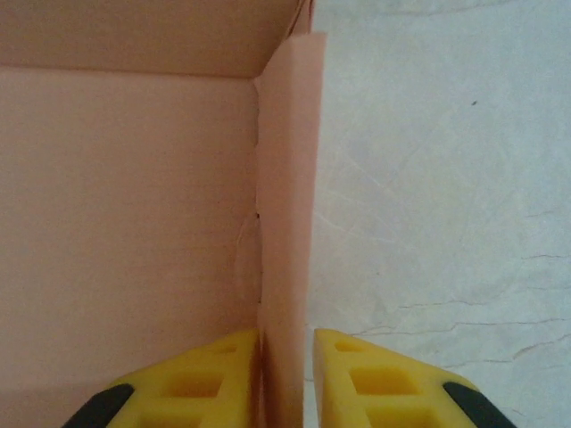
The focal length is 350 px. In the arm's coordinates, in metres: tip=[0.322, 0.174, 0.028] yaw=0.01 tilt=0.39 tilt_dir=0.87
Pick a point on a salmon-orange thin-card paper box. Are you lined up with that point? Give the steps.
Salmon-orange thin-card paper box: pixel (159, 120)
Going straight down, the gripper lands at: (286, 347)
Offset right in the image ≈ -0.029 m
Offset up in the image ≈ 0.059 m
Image right, in the arm's axes = (cos(yaw), sin(yaw)) = (cos(0.01), sin(0.01)) = (1.000, 0.010)
Image up, in the arm's axes = (-sin(yaw), cos(yaw)) = (-0.010, 1.000)
Move = offset right × image right + offset up × image up = -0.029 × (1.000, 0.010) + 0.059 × (-0.010, 1.000) = (-0.030, 0.059) m
Goal = tip + move = (0.322, 0.174) + (-0.030, 0.059) = (0.292, 0.233) m
Distance to move = √((-0.030)² + 0.059²) = 0.066 m
Lined up (within 0.02 m)? 0.066 ≥ 0.02, so no
